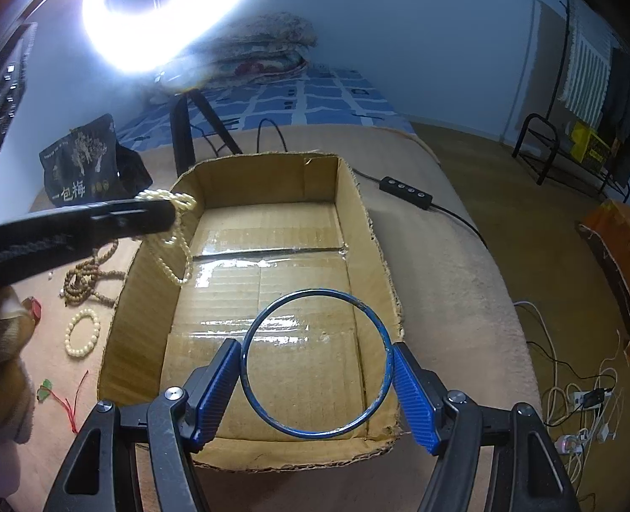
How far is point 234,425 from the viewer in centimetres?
13.9

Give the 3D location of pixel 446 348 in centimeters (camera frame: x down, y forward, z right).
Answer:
(7.4, 18.2, 10.8)

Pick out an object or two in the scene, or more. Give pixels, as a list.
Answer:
- pearl strand (180, 256)
- thin blue bangle (316, 292)
- green pendant (43, 394)
- cable switch (406, 191)
- cream bead bracelet (82, 334)

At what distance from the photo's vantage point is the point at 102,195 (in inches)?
11.43

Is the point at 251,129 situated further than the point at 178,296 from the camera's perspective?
Yes

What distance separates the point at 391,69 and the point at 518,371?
5.207ft

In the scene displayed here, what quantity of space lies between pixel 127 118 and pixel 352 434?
1.237 m

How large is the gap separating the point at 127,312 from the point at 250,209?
0.579ft

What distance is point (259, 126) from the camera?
1.620 feet

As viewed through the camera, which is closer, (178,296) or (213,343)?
(213,343)

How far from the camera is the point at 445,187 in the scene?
342 millimetres

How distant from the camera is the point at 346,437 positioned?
0.135 metres

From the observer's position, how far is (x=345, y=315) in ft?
0.646

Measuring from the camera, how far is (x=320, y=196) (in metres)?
0.285

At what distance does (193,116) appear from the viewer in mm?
614

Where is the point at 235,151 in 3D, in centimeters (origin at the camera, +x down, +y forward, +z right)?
(-15.4, 34.3, -11.4)

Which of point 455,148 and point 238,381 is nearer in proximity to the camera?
point 238,381

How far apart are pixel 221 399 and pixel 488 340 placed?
0.219 m
